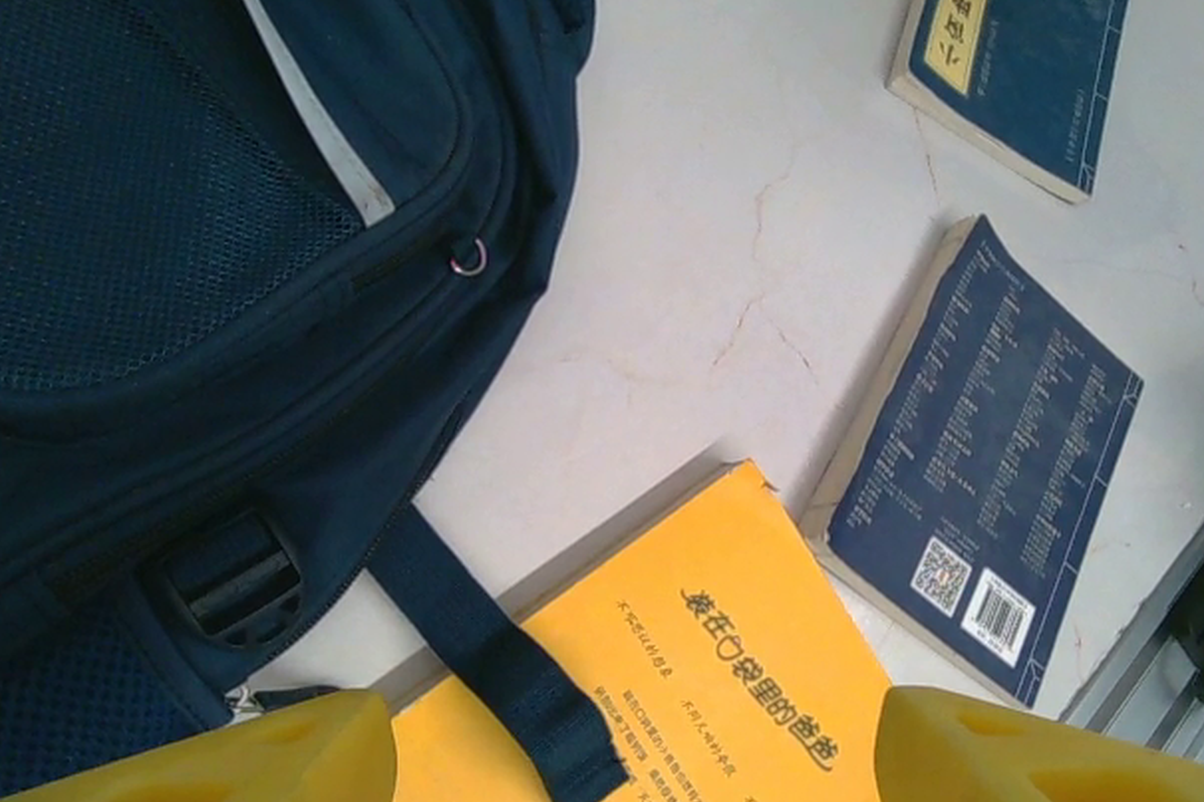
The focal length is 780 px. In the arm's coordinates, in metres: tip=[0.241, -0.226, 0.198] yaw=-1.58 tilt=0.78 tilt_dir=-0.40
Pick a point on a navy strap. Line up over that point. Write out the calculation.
Navy strap: at (495, 658)
Going straight down, the gripper lands at: (451, 679)
Error right in the picture ≈ 0.012 m
Error up in the picture ≈ 0.006 m
Picture right, in the arm's axes = (cos(yaw), sin(yaw)) = (cos(-1.58), sin(-1.58)) = (-0.009, -1.000)
Picture up, in the arm's axes = (-sin(yaw), cos(yaw)) = (1.000, -0.009)
Move = error right × picture right + error up × picture up = 0.012 × (-0.009, -1.000) + 0.006 × (1.000, -0.009) = (0.006, -0.012) m
Goal = tip + move = (0.241, -0.226) + (0.006, -0.012) = (0.247, -0.238) m
Length of the move = √(0.006² + (-0.012)²) = 0.013 m
Lined up before the move (within 0.02 m)? 0.013 < 0.02, so yes
